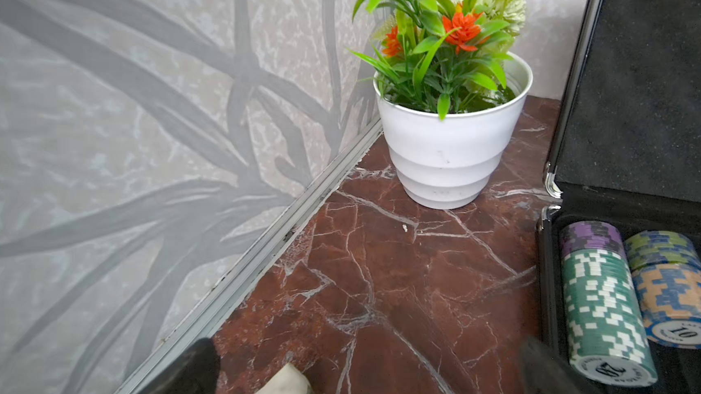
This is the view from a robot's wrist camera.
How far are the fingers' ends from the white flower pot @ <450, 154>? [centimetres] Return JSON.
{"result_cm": 15.4}
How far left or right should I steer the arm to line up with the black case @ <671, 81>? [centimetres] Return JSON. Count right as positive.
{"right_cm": 20.5}
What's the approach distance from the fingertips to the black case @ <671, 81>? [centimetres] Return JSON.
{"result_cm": 14.5}
